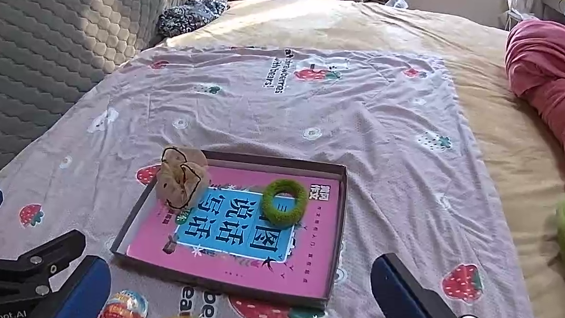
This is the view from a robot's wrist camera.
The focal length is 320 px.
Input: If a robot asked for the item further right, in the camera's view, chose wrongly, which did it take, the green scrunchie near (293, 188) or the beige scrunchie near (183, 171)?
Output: the beige scrunchie
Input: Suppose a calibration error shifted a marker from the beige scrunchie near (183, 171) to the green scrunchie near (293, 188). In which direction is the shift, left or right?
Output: right
